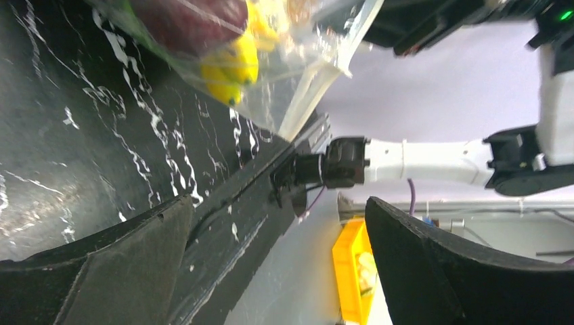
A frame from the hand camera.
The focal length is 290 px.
Input: Coming at the dark red apple from the side opposite the gripper: is that from the right or left in the image?
Output: left
Input: Does the dark red apple fall inside the left half of the frame?
Output: yes
Input: With pixel x growing to the right, is the yellow banana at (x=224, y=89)'s x-coordinate smaller or larger than the gripper's in the camera image?
Output: smaller
Input: If a vertical line through the gripper splits the frame and I delete the piece holding the yellow banana, is it the left or right piece that gets deleted?
Output: left
